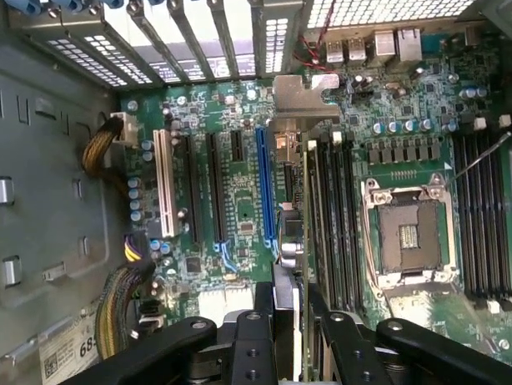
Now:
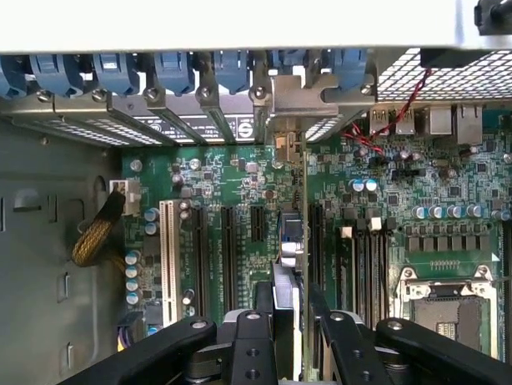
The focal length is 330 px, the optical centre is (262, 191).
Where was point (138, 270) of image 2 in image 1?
[139, 193]
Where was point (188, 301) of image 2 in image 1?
[182, 214]
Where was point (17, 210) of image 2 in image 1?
[38, 113]
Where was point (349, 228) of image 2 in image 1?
[314, 141]
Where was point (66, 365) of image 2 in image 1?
[83, 252]
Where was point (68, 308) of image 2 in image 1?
[82, 208]
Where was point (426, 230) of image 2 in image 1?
[385, 145]
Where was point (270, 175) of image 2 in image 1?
[246, 106]
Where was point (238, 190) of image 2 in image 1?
[220, 121]
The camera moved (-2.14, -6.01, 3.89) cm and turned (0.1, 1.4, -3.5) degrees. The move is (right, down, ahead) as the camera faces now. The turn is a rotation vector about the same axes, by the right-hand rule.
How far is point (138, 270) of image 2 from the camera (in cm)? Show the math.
Match in image 1: (139, 193)
Lens distortion: small
Without the rotation = (139, 193) rotated by (-0.1, -1.4, 3.5) degrees = (130, 186)
Parallax in y = 186 - 270 = -84 px
Pixels from centre = 186 - 191 = -5 px
Depth = (focal length * move down - pixels from centre * move ahead) / parallax = (330 * (-6.01) - (-5) * 3.89) / (-84) = (-1983.3 - (-19.45)) / (-84) = -1963.85 / (-84) = 23.4 cm
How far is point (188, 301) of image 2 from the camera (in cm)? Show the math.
Match in image 1: (182, 214)
Lens distortion: small
Without the rotation = (182, 214) rotated by (-0.1, -1.4, 3.5) degrees = (172, 210)
Parallax in y = 210 - 301 = -91 px
Pixels from centre = 210 - 191 = 19 px
Depth = (focal length * move down - pixels from centre * move ahead) / parallax = (330 * (-6.01) - 19 * 3.89) / (-91) = (-1983.3 - 73.91) / (-91) = -2057.21 / (-91) = 22.6 cm
